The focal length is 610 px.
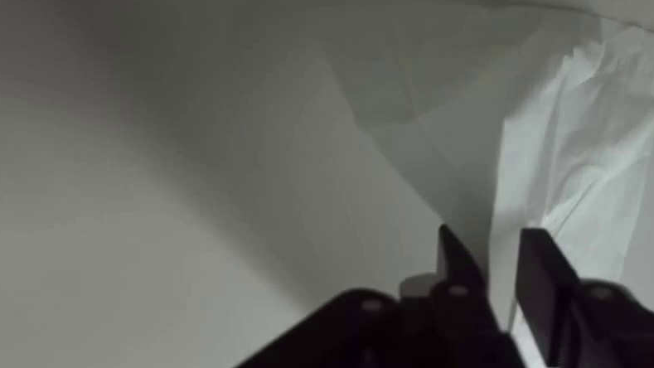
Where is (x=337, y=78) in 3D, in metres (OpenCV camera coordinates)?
(0.004, -0.034, 0.198)

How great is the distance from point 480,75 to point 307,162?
73 millimetres

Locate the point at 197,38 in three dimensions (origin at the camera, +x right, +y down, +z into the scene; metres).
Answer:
(-0.036, -0.041, 0.178)

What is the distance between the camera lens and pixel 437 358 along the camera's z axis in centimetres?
10.9

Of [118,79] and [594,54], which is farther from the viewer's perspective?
[594,54]

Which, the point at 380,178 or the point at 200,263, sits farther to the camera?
the point at 380,178

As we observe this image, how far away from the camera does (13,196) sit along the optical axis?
16.6 centimetres

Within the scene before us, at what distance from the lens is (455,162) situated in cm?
21.8

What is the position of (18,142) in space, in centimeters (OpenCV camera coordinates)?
(-7.8, -1.1, 16.4)

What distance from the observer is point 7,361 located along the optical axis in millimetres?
173

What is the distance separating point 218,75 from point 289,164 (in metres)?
0.035

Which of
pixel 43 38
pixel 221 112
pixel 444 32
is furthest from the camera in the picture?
pixel 444 32

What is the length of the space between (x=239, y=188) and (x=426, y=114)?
7.1 cm

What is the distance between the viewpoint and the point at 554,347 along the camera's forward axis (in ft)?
0.447

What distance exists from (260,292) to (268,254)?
0.013 metres

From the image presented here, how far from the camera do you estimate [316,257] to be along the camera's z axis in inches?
8.16

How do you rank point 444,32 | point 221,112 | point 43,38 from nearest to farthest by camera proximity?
point 43,38, point 221,112, point 444,32

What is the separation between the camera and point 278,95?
0.627ft

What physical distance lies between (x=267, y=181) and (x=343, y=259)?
40 millimetres

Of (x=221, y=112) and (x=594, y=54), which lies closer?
(x=221, y=112)

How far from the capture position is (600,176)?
25.8 centimetres

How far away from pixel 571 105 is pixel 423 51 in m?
0.076

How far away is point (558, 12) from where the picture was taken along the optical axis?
0.763 feet
